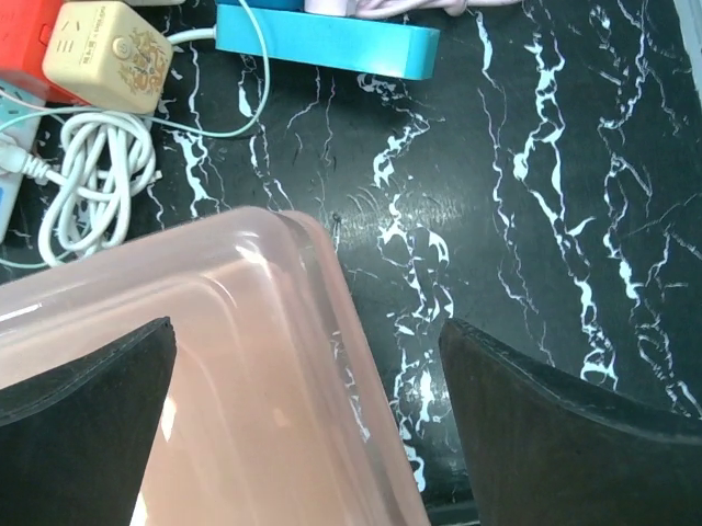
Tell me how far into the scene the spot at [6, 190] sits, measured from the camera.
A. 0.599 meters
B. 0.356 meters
B
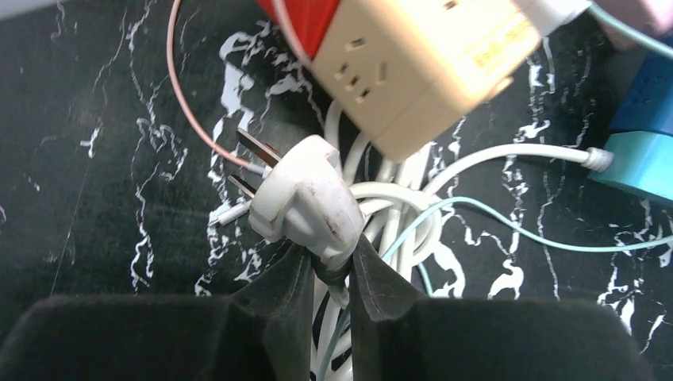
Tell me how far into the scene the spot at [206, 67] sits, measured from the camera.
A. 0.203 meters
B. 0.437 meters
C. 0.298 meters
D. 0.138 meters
A
